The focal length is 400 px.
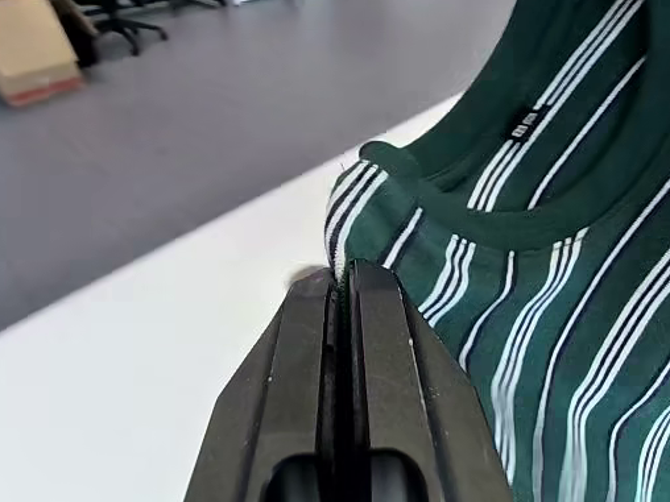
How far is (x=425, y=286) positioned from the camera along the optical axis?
4.70 inches

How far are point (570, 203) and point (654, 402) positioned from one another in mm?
75

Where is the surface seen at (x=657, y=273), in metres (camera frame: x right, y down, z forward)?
(0.099, 0.007, 0.127)

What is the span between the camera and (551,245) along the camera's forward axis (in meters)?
0.14

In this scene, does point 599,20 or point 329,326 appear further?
point 599,20

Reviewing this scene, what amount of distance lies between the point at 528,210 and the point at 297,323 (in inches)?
3.76

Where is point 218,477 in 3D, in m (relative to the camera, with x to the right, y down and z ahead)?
(-0.016, 0.030, 0.052)

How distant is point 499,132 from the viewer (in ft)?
0.44

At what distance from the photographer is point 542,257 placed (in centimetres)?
13.2

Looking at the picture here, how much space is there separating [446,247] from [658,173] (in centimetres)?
6.7

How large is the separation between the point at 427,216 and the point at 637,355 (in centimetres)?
8.5

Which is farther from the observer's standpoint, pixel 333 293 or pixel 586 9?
pixel 586 9

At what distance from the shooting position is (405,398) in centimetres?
5.8

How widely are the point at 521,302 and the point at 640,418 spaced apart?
0.06 metres

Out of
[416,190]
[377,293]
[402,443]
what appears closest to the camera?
[402,443]

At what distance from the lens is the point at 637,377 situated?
13.6 centimetres

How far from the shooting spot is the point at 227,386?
6.3 centimetres

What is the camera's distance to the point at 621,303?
0.13m

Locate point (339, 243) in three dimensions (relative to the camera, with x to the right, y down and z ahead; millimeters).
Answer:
(1, -2, 108)

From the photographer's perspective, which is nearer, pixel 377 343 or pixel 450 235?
pixel 377 343

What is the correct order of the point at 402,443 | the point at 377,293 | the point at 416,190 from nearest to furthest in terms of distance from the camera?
the point at 402,443, the point at 377,293, the point at 416,190

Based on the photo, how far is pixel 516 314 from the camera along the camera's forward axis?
5.18 inches

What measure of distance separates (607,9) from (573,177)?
50mm
